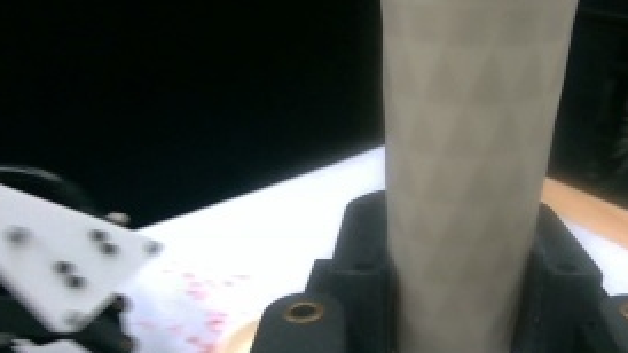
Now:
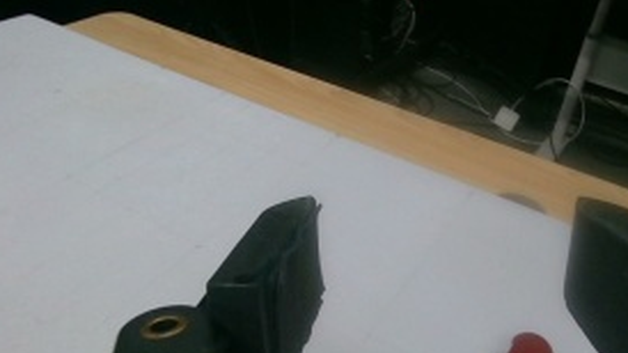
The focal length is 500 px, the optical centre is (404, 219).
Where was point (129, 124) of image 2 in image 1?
hidden
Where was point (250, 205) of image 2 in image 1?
out of view
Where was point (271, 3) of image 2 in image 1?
hidden
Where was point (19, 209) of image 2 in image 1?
hidden
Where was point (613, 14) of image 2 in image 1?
out of view
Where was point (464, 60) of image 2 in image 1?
out of view
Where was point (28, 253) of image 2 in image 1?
out of view
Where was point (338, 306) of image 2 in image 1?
out of view
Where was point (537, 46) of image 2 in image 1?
out of view
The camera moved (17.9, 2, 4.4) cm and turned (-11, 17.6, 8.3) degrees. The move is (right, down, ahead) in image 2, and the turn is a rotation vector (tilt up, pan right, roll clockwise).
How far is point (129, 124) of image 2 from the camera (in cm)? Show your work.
Match in image 1: hidden, so can't triangulate
Depth by eye ≈ 39.1 cm
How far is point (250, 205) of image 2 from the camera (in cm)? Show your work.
Match in image 1: out of view, so can't triangulate
Depth by eye ≈ 33.4 cm
